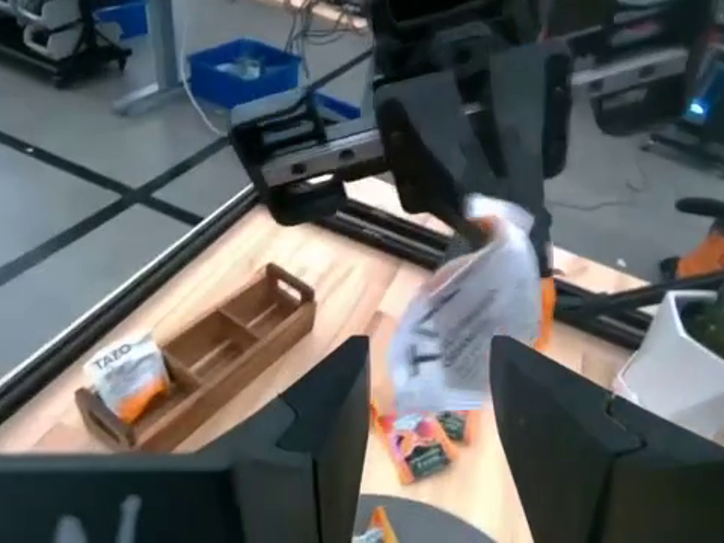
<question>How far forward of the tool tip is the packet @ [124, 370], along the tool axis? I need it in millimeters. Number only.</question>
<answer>287</answer>
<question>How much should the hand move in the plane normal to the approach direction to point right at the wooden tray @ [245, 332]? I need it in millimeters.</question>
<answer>166 left, 181 down</answer>
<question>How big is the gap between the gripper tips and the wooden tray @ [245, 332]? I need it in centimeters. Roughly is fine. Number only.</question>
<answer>45</answer>
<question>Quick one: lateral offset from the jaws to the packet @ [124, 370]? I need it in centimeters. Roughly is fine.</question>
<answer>25 left</answer>
